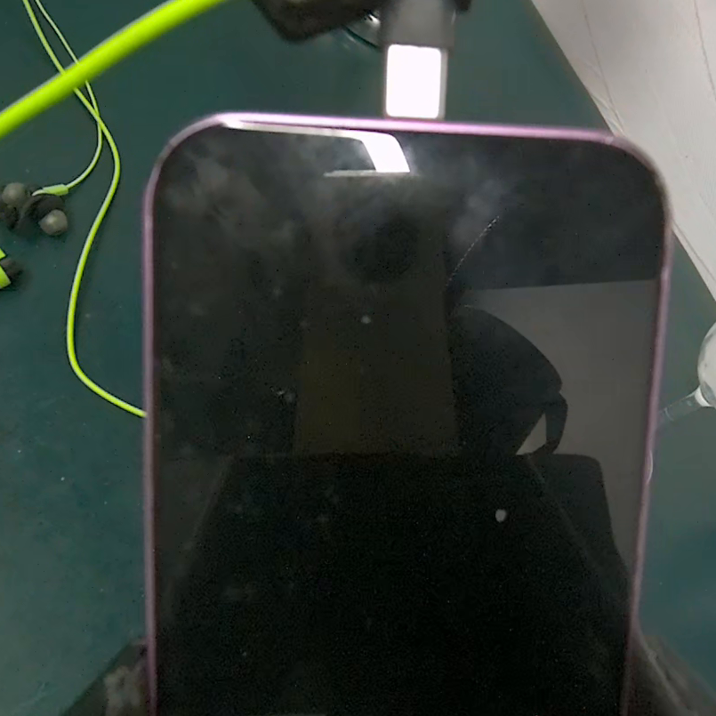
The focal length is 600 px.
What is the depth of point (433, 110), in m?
0.091
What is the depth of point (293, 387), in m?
0.076
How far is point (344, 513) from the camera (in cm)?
7.8
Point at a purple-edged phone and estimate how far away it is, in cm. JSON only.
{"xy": [410, 285], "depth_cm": 7.6}
